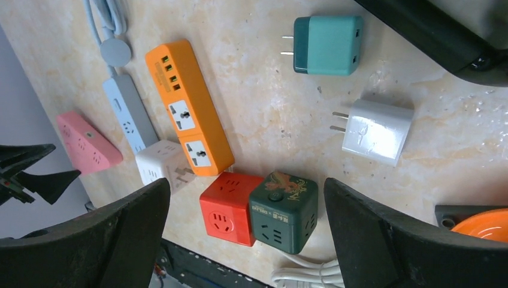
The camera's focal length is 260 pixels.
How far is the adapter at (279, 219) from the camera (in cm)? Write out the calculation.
Real size ≈ 7.4 cm
Opposite edges: (273, 246), (291, 175)
Size in the image = √((291 − 273)² + (246 − 175)²) = 73 px
Depth = focal length × real size / size in the image = 260 × 7.4 / 73 = 26.4 cm
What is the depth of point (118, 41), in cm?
33.6
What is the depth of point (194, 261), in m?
0.517
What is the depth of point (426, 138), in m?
0.197
